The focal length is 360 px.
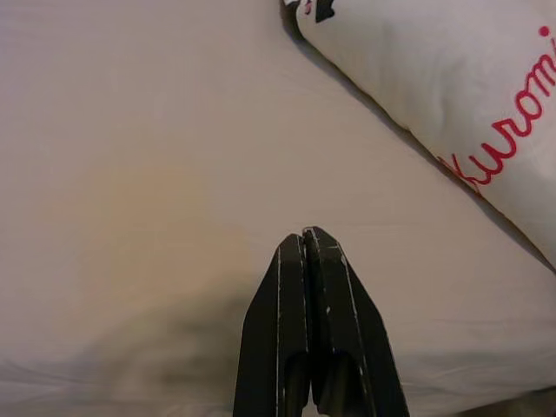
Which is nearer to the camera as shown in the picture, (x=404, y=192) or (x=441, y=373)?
(x=441, y=373)

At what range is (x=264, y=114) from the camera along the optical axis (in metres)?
0.307

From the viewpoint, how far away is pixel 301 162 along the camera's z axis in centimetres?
28.5

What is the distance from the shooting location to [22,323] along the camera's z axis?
20.3 cm

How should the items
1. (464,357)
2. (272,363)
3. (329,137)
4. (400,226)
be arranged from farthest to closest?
(329,137) > (400,226) > (464,357) > (272,363)

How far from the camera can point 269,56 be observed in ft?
1.142

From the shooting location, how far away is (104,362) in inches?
7.95

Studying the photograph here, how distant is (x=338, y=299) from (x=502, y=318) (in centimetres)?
22.8

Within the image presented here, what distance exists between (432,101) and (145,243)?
0.787 ft

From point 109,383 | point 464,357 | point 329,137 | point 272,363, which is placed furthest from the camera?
point 329,137

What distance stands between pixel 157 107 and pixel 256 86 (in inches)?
3.48

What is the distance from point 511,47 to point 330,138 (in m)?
0.148

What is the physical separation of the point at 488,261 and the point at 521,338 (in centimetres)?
5.4

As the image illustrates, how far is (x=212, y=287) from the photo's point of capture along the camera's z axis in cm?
22.5

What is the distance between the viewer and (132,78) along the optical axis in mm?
313

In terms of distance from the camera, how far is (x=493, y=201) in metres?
0.281

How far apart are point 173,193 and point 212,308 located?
87 millimetres

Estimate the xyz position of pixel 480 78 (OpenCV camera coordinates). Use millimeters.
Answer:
(148, -96, 263)

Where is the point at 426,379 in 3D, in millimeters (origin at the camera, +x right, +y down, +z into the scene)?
(96, 112, 236)

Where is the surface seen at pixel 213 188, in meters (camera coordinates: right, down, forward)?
(-0.048, -0.014, 0.261)

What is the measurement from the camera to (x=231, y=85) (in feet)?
1.051

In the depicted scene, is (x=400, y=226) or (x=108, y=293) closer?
(x=108, y=293)

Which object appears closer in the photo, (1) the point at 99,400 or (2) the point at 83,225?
(1) the point at 99,400
